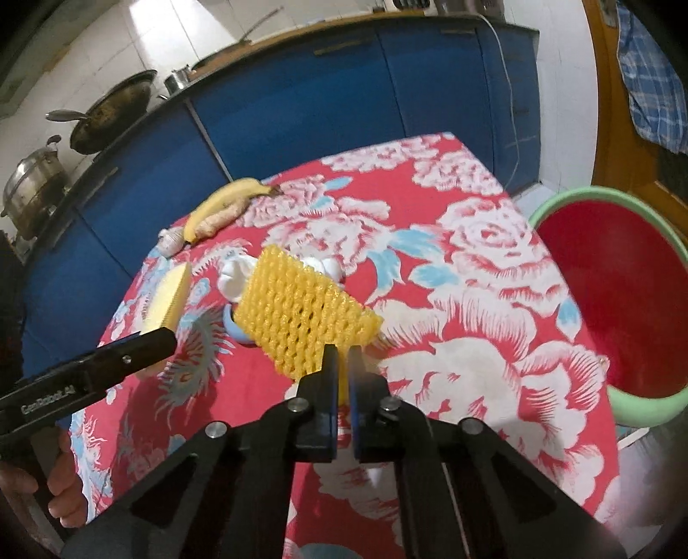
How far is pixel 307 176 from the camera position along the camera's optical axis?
35.9cm

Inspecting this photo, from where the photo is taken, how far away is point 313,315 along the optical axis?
0.14 m

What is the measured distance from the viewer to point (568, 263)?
245mm

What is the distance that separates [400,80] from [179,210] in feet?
2.11

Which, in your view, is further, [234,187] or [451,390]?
[234,187]

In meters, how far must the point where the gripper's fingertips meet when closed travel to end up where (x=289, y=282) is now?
0.05

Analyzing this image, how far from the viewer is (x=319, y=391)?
8.9cm

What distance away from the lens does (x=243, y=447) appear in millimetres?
64

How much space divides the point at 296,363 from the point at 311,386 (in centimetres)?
4.7

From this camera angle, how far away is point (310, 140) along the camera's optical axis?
1.818ft

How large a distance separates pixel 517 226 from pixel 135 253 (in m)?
0.76

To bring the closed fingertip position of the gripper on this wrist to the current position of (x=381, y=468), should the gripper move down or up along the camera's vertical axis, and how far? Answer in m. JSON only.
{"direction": "down", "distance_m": 0.052}

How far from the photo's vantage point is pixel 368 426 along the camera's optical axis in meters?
0.07

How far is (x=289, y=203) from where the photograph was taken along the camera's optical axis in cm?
31.7

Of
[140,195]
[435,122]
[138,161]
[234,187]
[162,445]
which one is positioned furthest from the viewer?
[435,122]

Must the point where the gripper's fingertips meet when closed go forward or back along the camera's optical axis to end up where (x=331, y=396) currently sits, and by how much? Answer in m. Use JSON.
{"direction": "back", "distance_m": 0.043}

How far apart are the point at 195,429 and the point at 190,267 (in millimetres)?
118

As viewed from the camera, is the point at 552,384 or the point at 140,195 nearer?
the point at 552,384

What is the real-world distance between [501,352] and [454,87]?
31.59 inches

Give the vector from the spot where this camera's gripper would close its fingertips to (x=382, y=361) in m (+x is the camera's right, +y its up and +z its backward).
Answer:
(0.022, -0.007, -0.015)

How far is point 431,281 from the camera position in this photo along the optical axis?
6.67 inches

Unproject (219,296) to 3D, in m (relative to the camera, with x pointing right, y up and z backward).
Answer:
(-0.118, -0.011, -0.236)

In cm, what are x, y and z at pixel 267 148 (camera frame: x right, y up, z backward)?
(-17.1, 31.2, -52.8)

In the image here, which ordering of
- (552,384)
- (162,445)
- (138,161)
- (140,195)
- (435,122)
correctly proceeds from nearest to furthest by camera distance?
(552,384), (162,445), (138,161), (140,195), (435,122)

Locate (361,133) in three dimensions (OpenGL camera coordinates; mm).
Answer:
(48, 380, -587)

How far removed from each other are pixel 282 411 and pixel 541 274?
17.3 cm

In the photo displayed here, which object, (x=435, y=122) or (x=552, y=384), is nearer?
(x=552, y=384)
